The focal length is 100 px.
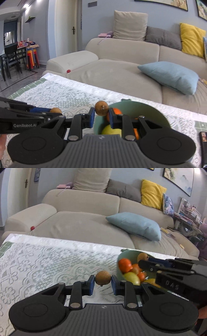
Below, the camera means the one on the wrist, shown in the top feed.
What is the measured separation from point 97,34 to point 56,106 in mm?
1344

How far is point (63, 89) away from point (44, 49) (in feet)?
7.252

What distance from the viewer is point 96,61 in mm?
1012

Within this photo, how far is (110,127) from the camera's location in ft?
0.751

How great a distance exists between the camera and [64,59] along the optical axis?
2.908ft

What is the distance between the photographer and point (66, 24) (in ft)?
7.213

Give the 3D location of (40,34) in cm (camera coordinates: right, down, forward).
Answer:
(-164.2, -138.0, 190.5)

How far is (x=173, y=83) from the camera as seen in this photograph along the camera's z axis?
48.3 centimetres

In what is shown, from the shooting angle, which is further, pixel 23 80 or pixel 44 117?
pixel 23 80

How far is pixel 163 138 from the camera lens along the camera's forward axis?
4.8 cm

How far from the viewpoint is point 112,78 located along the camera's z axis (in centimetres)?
63.3

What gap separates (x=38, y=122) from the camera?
0.100 metres

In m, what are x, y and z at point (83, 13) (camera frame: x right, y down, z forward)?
(-0.311, -1.268, 1.302)

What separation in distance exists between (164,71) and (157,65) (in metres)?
0.096

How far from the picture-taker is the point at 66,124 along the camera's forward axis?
0.086m

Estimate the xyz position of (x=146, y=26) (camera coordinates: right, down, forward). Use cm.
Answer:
(58.1, -79.3, 97.9)

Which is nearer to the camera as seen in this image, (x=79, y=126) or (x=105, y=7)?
(x=79, y=126)

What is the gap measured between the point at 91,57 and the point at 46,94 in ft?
2.665

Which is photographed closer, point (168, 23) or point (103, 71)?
point (103, 71)

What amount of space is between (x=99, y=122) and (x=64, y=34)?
2818mm

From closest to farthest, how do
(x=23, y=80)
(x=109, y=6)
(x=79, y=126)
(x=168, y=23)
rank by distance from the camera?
(x=79, y=126) → (x=168, y=23) → (x=109, y=6) → (x=23, y=80)

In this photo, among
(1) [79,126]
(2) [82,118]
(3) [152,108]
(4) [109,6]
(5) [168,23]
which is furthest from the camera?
(4) [109,6]

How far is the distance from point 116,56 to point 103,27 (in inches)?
22.17
